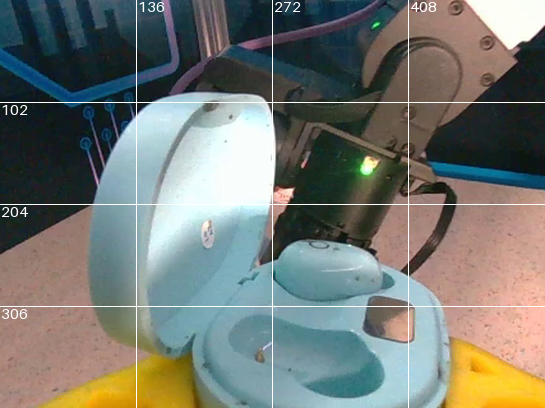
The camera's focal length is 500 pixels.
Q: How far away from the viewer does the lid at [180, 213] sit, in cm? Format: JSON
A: {"result_cm": 8.6}
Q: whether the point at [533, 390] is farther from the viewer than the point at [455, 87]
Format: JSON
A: {"result": false}
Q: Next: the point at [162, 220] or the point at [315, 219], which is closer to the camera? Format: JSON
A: {"result": "point at [162, 220]"}
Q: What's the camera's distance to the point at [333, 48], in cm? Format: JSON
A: {"result_cm": 76.6}
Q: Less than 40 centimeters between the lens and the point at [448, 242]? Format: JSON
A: {"result": false}
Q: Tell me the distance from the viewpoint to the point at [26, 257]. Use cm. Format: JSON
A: {"result_cm": 61.4}
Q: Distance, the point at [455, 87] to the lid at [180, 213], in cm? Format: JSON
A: {"result_cm": 17.8}
